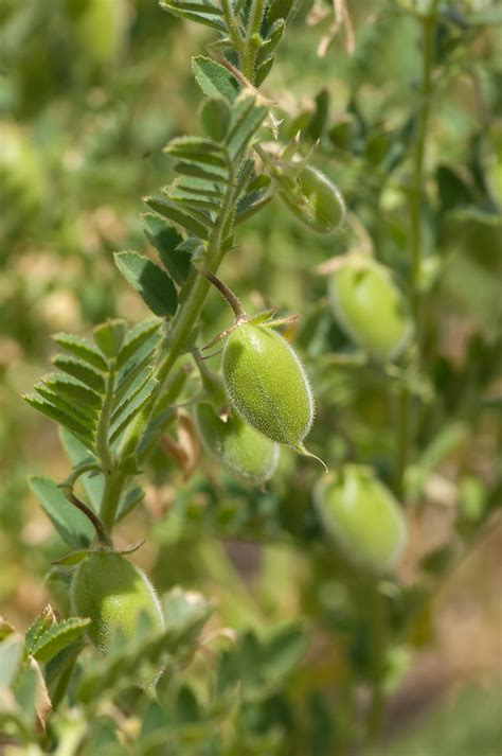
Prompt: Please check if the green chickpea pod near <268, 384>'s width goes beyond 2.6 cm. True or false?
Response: False.

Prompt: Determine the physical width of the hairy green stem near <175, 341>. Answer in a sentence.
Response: Side to side, the width of the hairy green stem near <175, 341> is about 0.3 cm.

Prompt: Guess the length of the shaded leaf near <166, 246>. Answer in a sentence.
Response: From one end to the other, the shaded leaf near <166, 246> is roughly 1.4 cm.

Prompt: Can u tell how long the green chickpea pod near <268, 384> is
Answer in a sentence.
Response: Based on the photo, the length of the green chickpea pod near <268, 384> is estimated at 2.4 cm.

